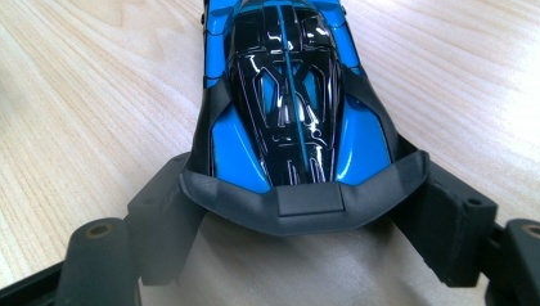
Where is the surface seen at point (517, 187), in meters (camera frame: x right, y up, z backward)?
(0.097, -0.013, -0.108)

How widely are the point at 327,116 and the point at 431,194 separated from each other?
33mm

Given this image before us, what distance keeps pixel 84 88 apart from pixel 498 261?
16.9 centimetres

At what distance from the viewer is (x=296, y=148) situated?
73 mm

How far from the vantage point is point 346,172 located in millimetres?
71

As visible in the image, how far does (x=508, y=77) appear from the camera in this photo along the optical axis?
137 millimetres

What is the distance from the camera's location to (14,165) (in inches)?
4.56

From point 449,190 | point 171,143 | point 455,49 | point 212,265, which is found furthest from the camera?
point 455,49

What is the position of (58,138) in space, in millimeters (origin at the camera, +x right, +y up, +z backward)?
(-93, 7, -122)

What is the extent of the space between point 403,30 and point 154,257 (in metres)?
0.17

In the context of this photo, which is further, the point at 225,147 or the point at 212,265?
the point at 212,265

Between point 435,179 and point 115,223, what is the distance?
0.253 feet

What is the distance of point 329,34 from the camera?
0.09 meters

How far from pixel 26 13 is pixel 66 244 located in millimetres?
154

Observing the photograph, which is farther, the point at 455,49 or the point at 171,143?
the point at 455,49

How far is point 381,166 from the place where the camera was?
0.07 metres

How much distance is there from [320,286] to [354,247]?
1.8 cm

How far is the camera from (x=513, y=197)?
4.18 inches

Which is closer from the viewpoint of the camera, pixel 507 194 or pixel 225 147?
pixel 225 147

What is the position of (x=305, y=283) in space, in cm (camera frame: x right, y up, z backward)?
(1.2, -4.3, -9.2)

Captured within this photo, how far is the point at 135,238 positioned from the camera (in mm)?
64

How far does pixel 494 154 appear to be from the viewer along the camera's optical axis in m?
0.12

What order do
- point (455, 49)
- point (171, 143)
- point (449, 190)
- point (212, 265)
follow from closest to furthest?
point (449, 190), point (212, 265), point (171, 143), point (455, 49)
